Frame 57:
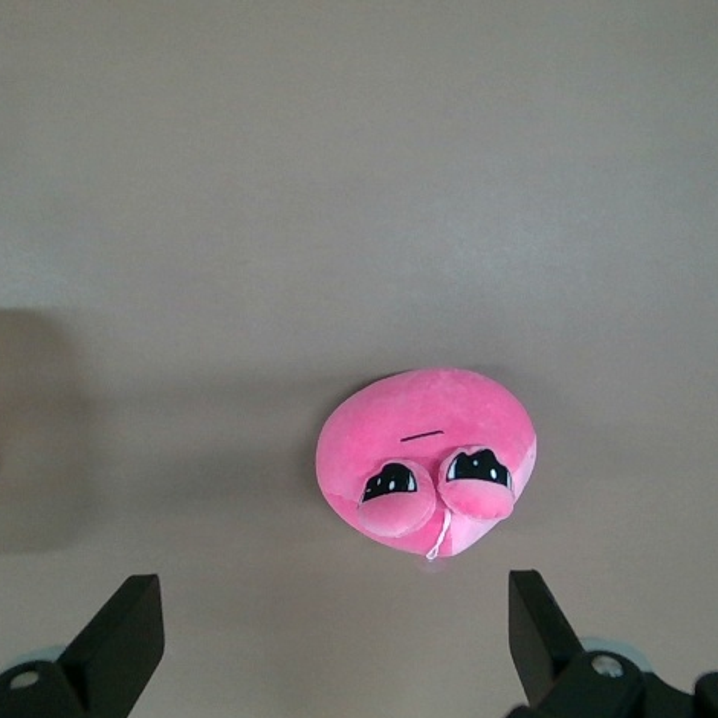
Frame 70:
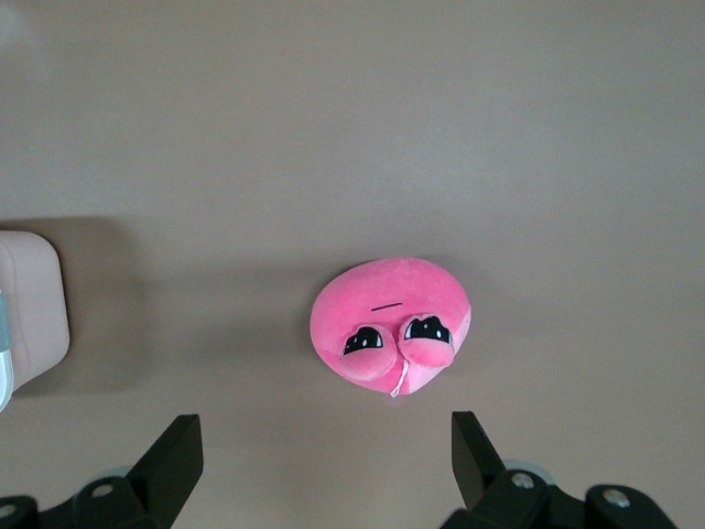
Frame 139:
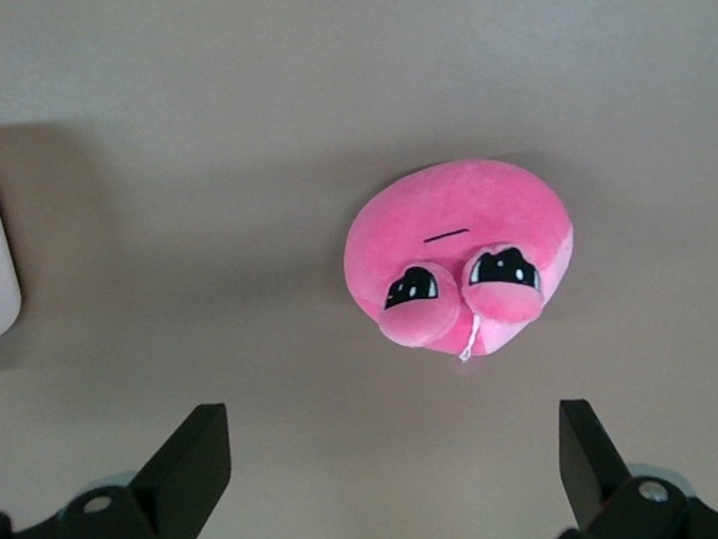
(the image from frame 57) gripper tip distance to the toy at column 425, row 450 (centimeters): 29.5
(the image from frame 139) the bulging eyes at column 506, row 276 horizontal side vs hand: right
